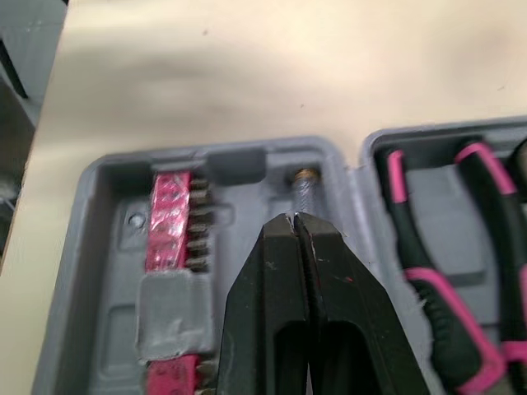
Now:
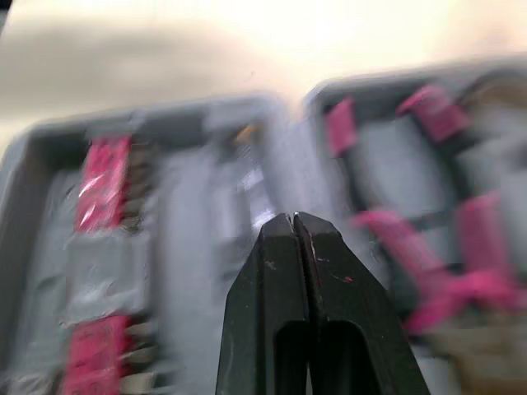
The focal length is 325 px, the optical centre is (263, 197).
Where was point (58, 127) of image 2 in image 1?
[124, 160]
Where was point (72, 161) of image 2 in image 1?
[134, 190]
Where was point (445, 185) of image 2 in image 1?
[495, 245]
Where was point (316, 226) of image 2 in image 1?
on the gripper
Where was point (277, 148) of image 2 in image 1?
[332, 196]
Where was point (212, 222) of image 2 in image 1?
hidden
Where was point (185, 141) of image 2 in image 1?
[242, 179]
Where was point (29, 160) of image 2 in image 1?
[99, 193]
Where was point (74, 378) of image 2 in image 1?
out of view
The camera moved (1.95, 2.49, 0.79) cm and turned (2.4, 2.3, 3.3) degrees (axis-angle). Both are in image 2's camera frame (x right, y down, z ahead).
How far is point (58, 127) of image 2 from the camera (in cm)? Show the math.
In image 1: (124, 160)
Lens distortion: small
Without the rotation = (124, 160) rotated by (-2.4, -2.3, -3.3) degrees = (107, 182)
Disparity in y = 182 − 127 = 55 px
Pixels from centre = 182 − 197 = -15 px
Depth = (focal length × move down − pixels from centre × move ahead) ÷ disparity = (325 × 2.49 − (-15) × 0.79) ÷ 55 = (809.25 − (-11.85)) ÷ 55 = 821.1 ÷ 55 = 14.9 cm
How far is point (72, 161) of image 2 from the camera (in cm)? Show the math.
In image 1: (134, 190)
Lens distortion: small
Without the rotation = (134, 190) rotated by (-2.4, -2.3, -3.3) degrees = (119, 212)
Disparity in y = 212 − 161 = 51 px
Pixels from centre = 212 − 197 = 15 px
Depth = (focal length × move down − pixels from centre × move ahead) ÷ disparity = (325 × 2.49 − 15 × 0.79) ÷ 51 = (809.25 − 11.85) ÷ 51 = 797.4 ÷ 51 = 15.6 cm
